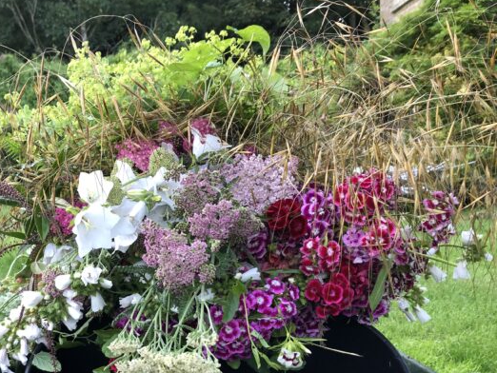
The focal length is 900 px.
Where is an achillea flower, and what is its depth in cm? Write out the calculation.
Location: (260, 180)
Opposite edges: (226, 181), (293, 180)
Span in the image = √((293 − 226)² + (181 − 180)²) = 67 px
Actual span ≈ 8.4 cm
Depth = focal length × actual span ÷ span in the image = 900 × 8.4 ÷ 67 = 112.8 cm
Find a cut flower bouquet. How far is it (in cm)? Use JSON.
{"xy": [195, 267], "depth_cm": 105.7}
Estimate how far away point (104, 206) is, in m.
1.07
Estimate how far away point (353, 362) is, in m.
1.34
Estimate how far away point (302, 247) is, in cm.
111.8
